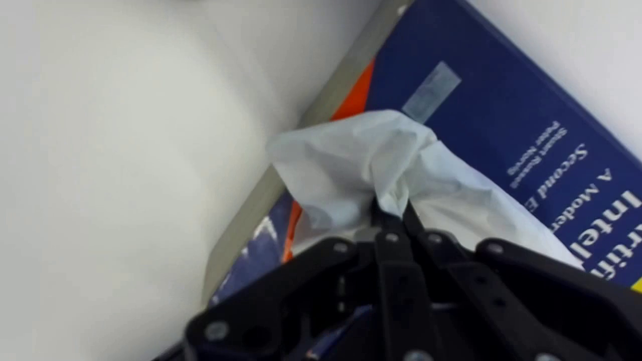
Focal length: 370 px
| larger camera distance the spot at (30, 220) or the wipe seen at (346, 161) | the spot at (30, 220) |
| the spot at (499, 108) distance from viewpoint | 7 inches |
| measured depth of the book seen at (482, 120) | 7 inches |
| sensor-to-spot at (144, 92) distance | 7 inches |
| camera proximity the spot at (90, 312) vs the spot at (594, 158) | the spot at (594, 158) |
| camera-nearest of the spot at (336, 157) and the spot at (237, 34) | the spot at (336, 157) |
